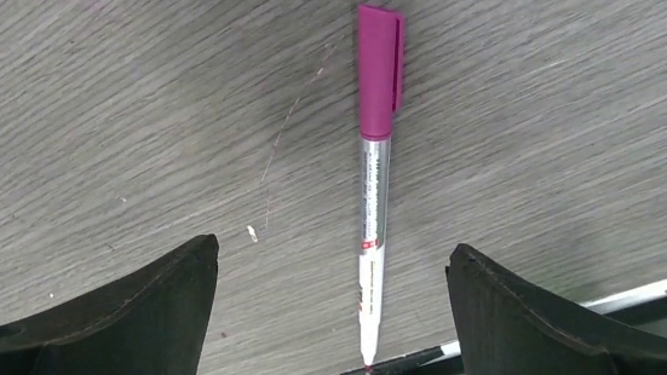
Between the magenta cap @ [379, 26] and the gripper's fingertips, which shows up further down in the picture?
the gripper's fingertips

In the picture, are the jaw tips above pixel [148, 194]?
no

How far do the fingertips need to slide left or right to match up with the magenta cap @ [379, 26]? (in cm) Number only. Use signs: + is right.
+1.5

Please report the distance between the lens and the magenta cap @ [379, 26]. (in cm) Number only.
14.6

